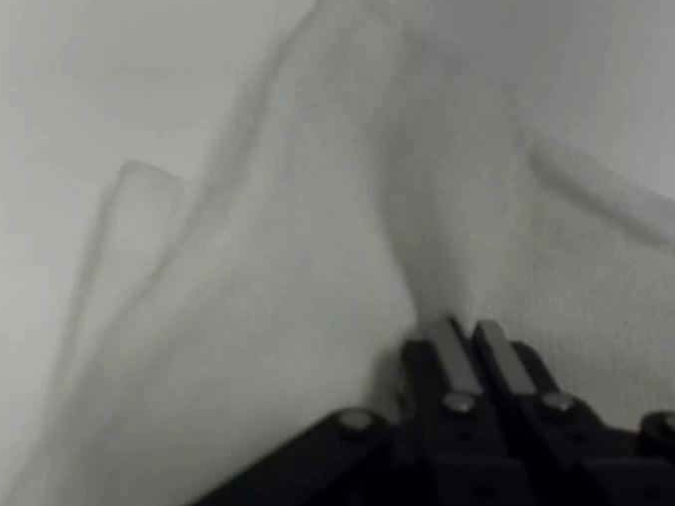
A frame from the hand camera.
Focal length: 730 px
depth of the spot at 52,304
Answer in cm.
17.9 cm
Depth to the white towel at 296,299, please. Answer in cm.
17.2 cm
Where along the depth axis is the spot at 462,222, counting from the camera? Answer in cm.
17.3 cm
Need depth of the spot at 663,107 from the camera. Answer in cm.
18.7 cm
